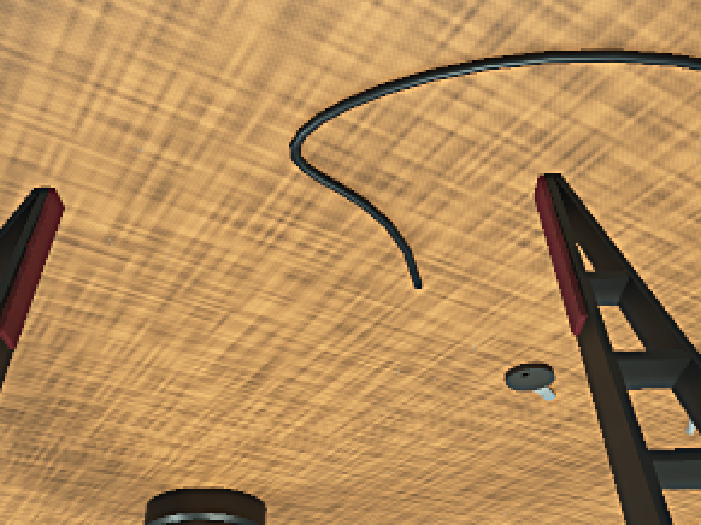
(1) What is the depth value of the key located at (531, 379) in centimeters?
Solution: about 39.8cm
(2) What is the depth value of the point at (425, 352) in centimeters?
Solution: about 37.7cm
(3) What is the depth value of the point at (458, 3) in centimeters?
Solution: about 20.0cm
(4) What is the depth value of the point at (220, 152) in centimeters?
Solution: about 24.9cm
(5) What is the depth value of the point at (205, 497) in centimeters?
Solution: about 52.0cm
